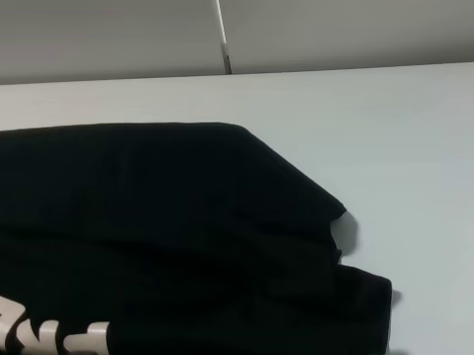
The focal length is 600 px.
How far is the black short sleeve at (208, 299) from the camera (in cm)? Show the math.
True size ≈ 27.7 cm
Opposite edges: (7, 299), (390, 299)
Apparent size = 390 - 7 = 383 px
Depth = focal length * true size / apparent size = 600 * 27.7 / 383 = 43.4 cm
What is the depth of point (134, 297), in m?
0.450
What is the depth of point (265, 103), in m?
0.644
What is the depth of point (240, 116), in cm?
63.2
